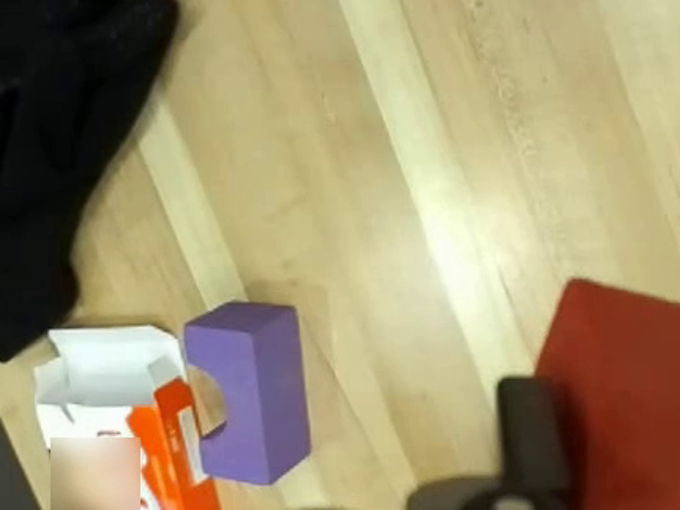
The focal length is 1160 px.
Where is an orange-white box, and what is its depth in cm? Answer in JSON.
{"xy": [115, 405], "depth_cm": 57.6}
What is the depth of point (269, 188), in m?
0.524
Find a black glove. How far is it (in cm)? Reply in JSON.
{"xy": [24, 46], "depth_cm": 51.9}
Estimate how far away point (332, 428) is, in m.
0.555
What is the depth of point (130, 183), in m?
0.561
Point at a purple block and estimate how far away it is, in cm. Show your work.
Position in the image: (242, 341)
Endpoints: (237, 301), (258, 483)
Apparent size = √((258 - 237)² + (483 - 301)²) = 183 px
Actual size ≈ 8.4 cm
Depth = focal length × actual size / apparent size = 1160 × 8.4 / 183 = 53.2 cm
